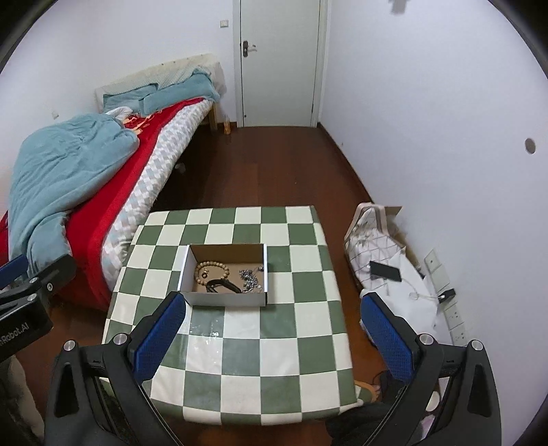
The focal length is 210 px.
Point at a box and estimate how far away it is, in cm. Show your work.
Position in the image: (238, 257)
Endpoints: (222, 244), (222, 306)
Apparent size = 306 − 244 = 62 px
Real size ≈ 13.7 cm
Depth = focal length × real size ÷ apparent size = 210 × 13.7 ÷ 62 = 46.4 cm
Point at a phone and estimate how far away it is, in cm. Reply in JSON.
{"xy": [379, 270], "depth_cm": 76.7}
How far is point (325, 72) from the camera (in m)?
1.696
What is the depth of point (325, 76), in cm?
174.2
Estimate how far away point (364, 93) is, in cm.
111.2
